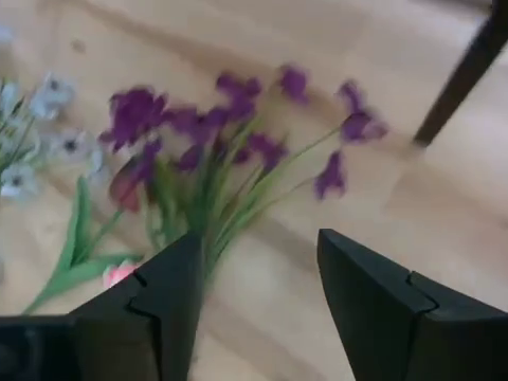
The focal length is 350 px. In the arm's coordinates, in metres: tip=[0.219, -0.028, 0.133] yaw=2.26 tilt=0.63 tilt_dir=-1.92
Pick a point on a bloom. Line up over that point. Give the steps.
Bloom: pixel (330, 179)
Going straight down, the gripper lands at: (323, 248)
Error right in the picture: about 0.007 m
Error up in the picture: about 0.049 m
Picture right, in the arm's axes = (cos(yaw), sin(yaw)) = (cos(2.26), sin(2.26)) = (-0.636, 0.772)
Picture up, in the arm's axes = (-sin(yaw), cos(yaw)) = (-0.772, -0.636)
Move = error right * picture right + error up * picture up = 0.007 * (-0.636, 0.772) + 0.049 * (-0.772, -0.636) = (-0.042, -0.026) m
Goal = tip + move = (0.219, -0.028) + (-0.042, -0.026) = (0.177, -0.054) m
Length of the move = sqrt((-0.042)^2 + (-0.026)^2) = 0.049 m
Lined up to begin with (within 0.02 m)? 0.049 >= 0.02, so no
